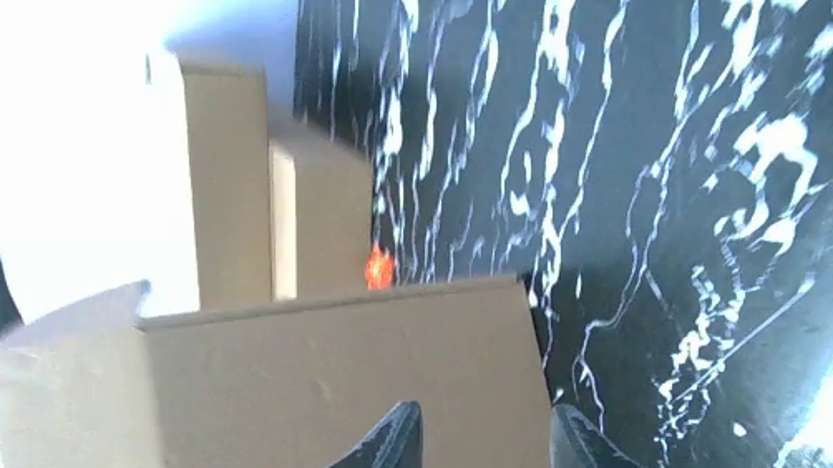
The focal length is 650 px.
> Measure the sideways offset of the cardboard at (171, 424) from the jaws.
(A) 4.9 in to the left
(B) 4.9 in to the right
A
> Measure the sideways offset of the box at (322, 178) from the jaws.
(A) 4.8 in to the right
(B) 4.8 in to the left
B
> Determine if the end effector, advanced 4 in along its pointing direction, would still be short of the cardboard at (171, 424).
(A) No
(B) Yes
A
